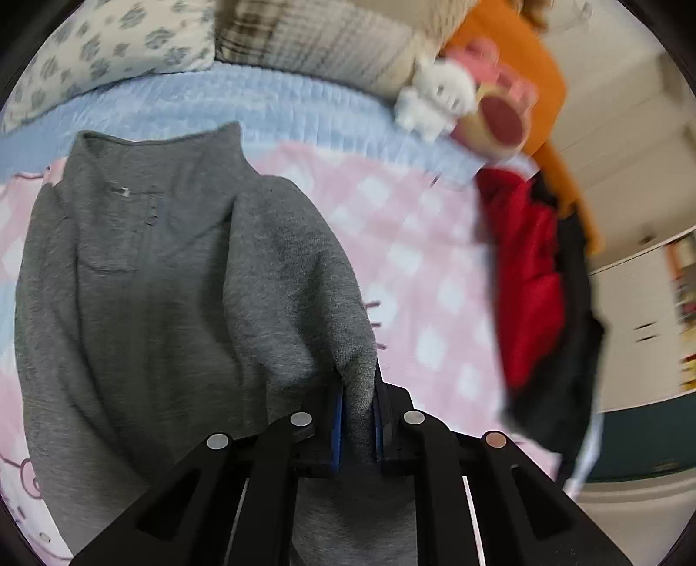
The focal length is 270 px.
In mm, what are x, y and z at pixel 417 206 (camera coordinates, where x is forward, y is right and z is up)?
(330, 90, 125)

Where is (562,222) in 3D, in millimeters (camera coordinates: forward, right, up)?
(358, 387, 142)

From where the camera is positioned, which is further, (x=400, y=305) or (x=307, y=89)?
(x=307, y=89)

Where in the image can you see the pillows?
[130, 47]

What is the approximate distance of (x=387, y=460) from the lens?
0.205ft

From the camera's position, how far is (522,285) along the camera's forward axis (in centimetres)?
28.8

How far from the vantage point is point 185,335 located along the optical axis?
0.461ft

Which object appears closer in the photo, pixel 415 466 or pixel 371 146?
pixel 415 466

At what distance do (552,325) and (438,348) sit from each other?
0.18 m

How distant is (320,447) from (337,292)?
7.4 centimetres

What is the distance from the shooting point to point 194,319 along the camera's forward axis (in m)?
0.15

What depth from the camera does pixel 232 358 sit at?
0.14 metres

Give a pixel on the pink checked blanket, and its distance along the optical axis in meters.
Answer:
(417, 278), 0.268 meters

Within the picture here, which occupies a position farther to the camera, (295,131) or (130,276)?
(295,131)

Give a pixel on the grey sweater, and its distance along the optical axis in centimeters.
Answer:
[143,270], 14.1 centimeters

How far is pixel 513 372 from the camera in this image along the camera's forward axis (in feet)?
0.93

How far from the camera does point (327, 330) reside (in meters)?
0.12

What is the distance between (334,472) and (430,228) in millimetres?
317

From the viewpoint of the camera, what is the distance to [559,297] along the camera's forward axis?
0.29 meters

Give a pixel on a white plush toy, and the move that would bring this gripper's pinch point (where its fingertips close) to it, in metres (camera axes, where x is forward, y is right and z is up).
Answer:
[434, 100], offset (0.220, 0.148, 0.381)

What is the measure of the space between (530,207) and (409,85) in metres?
0.29

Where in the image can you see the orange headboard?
(513,47)
